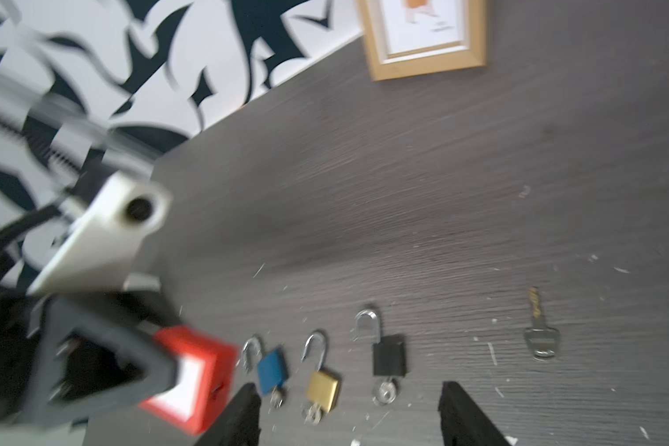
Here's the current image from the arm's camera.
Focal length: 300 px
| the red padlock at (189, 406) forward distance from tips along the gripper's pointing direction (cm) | 3.7 |
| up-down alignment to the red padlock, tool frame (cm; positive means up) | -5.7 |
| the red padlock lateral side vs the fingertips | left |
